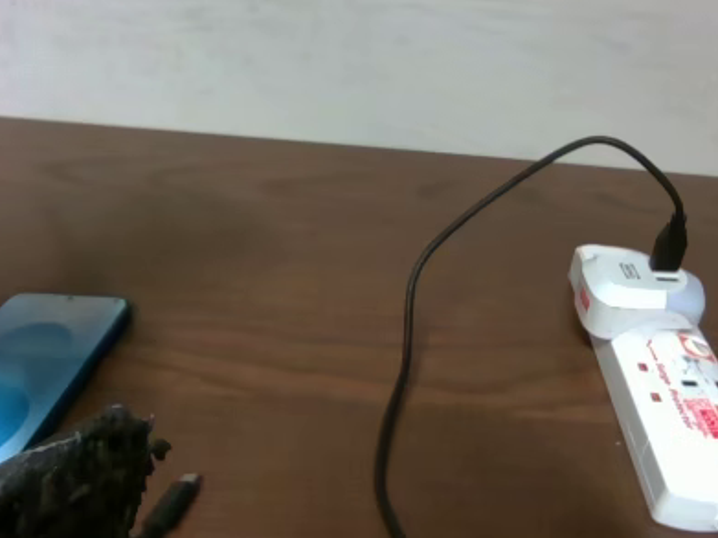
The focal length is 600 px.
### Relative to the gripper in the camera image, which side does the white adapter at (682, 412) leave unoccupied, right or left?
left

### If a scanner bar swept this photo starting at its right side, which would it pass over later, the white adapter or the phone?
the phone

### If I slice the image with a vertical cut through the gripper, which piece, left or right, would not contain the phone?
right

